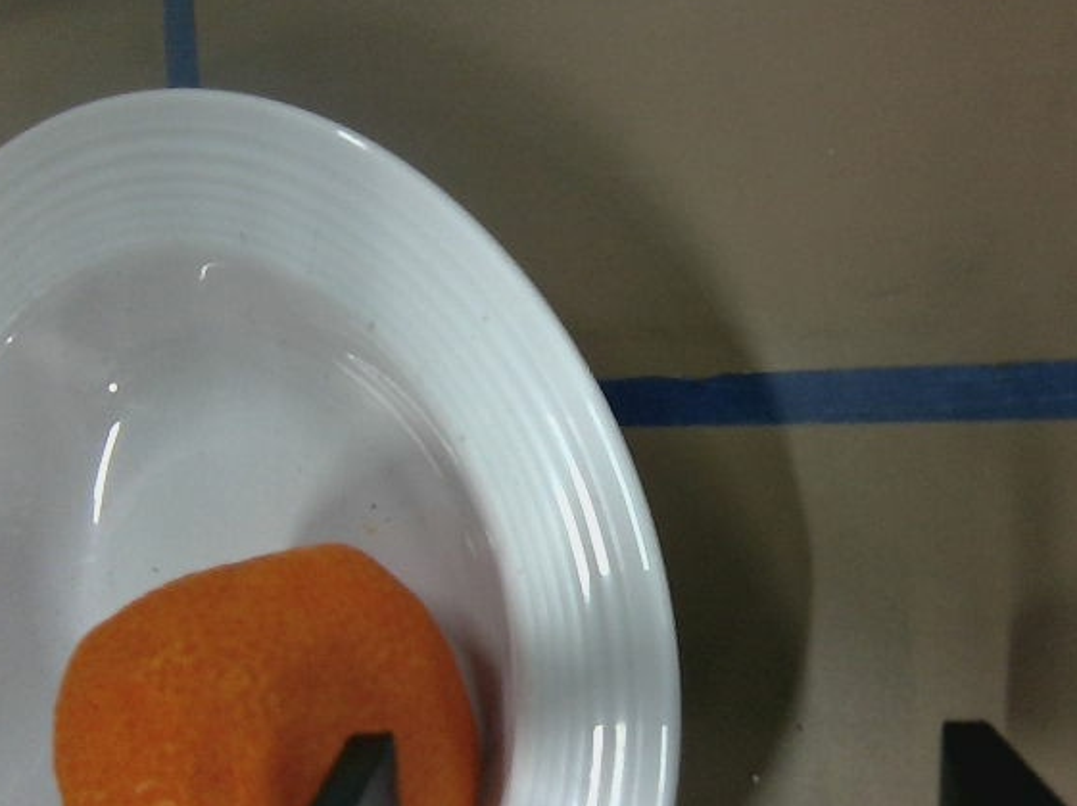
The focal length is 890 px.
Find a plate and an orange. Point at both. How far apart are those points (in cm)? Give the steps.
Plate: pixel (258, 346), depth ≈ 18.9 cm
Orange: pixel (212, 703), depth ≈ 14.0 cm
Gap in the image plane ≈ 6.1 cm
Depth gap = 18.9 − 14.0 = 4.9 cm
Straight-line distance = √(gap in the image plane² + depth gap²) = √(6.1² + 4.9²) = 7.8 cm
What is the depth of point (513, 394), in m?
0.153
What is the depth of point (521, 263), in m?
0.184
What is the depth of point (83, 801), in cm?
14.1
